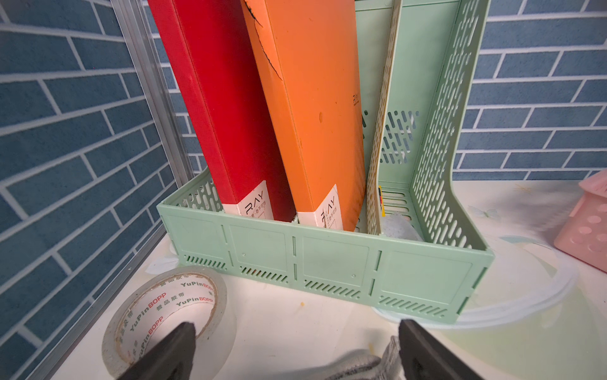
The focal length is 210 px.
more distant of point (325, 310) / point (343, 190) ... Point (343, 190).
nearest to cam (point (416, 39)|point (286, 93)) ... Point (286, 93).
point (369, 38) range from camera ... 30.7 cm.
